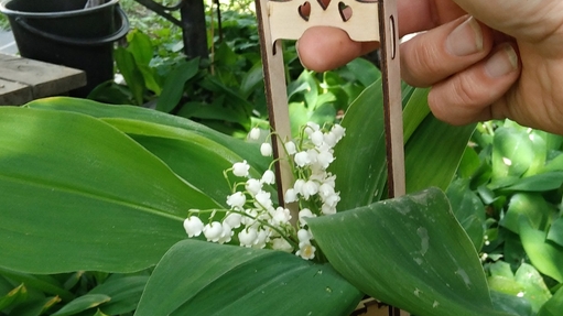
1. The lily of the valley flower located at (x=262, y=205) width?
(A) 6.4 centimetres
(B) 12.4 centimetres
A
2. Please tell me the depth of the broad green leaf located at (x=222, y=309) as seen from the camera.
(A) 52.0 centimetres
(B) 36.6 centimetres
A
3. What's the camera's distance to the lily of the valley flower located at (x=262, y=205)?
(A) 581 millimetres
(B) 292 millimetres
A
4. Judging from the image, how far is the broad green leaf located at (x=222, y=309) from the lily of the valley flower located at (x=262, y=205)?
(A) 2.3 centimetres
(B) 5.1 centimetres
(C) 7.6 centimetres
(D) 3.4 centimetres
C
